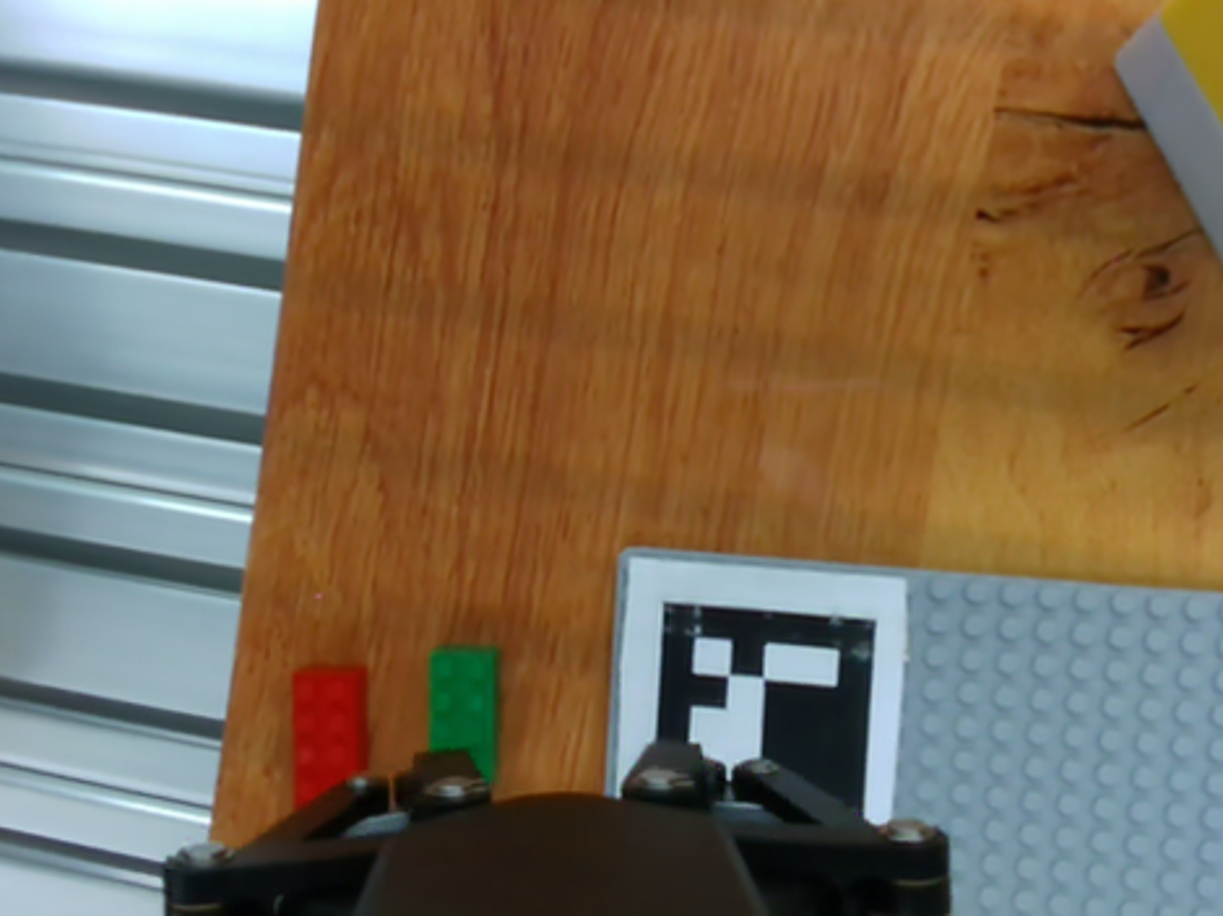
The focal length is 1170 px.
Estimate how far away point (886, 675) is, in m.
0.277
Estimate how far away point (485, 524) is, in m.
0.292
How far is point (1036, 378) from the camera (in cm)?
27.3
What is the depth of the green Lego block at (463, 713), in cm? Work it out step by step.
Physical size ~ 1.6 cm
Opposite edges: (430, 713), (495, 713)
Size in the image = 495 - 430 = 65 px
Depth = focal length * physical size / size in the image = 1170 * 1.6 / 65 = 28.8 cm
